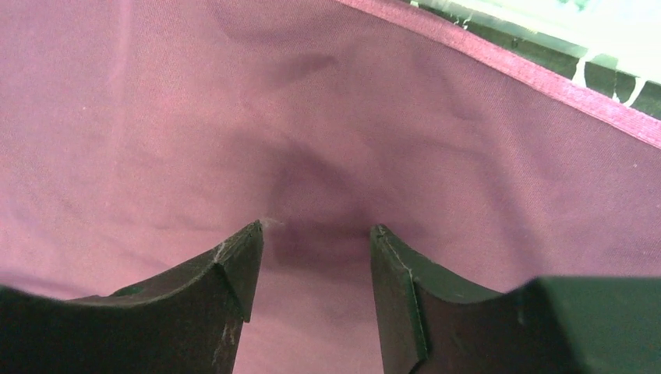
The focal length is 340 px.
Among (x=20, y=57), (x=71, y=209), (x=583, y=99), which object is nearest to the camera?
(x=583, y=99)

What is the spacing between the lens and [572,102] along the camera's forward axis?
0.413 ft

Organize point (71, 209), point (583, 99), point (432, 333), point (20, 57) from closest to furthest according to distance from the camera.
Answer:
point (432, 333) < point (583, 99) < point (20, 57) < point (71, 209)

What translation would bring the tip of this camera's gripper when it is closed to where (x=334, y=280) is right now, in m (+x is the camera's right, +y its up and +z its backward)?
(0.010, -0.026, -0.016)

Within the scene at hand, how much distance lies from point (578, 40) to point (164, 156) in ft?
0.58

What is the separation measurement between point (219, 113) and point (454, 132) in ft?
0.33

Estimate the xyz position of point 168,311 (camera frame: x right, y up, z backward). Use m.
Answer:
(-0.030, -0.022, -0.062)

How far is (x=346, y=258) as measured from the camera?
0.527 feet

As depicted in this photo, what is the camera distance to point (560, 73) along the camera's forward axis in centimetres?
12.4

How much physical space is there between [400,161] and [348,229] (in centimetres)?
3.9

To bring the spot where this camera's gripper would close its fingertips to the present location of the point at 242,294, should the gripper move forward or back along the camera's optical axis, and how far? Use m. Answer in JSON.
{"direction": "back", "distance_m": 0.036}

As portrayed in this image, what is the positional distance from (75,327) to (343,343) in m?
0.15

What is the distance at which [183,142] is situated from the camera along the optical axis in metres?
0.16

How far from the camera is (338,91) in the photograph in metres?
0.14

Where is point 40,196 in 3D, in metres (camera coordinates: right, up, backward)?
(-0.160, -0.003, -0.183)

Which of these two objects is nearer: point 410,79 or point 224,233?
point 410,79

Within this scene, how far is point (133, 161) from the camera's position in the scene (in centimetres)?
16.7

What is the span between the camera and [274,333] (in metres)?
0.18

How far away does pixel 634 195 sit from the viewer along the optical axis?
5.15 inches

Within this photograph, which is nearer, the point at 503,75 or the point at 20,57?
the point at 503,75

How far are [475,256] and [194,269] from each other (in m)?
0.12

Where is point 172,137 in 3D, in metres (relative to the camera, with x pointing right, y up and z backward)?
(-0.075, 0.025, -0.159)

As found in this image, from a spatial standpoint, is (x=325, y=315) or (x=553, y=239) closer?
(x=553, y=239)

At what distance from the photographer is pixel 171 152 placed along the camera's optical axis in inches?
6.36

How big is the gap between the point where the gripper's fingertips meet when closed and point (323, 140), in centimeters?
4.0

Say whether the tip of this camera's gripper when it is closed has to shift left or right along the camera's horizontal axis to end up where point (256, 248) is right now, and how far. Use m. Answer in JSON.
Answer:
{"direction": "left", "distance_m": 0.022}

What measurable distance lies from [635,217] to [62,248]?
0.28 metres
